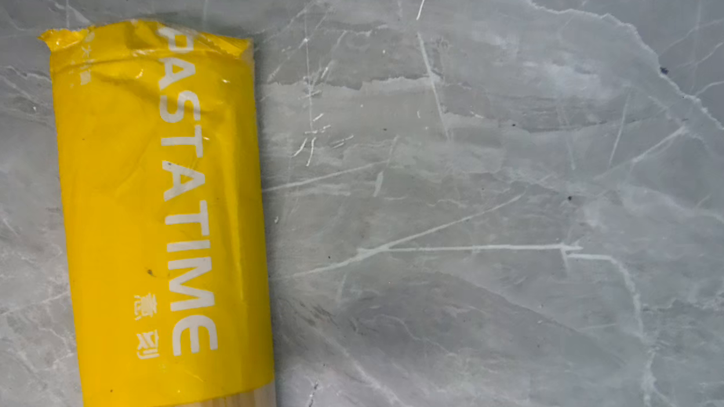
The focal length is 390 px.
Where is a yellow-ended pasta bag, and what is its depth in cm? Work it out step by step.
Location: (149, 84)
Edges: (75, 322), (268, 308)
Size in the image = sqrt((268 - 75)^2 + (322 - 308)^2) = 194 px
Real size ≈ 7.3 cm
Depth = focal length * real size / size in the image = 390 * 7.3 / 194 = 14.7 cm
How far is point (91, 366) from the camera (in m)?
0.14
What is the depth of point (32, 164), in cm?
18.2
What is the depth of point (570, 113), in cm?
18.1
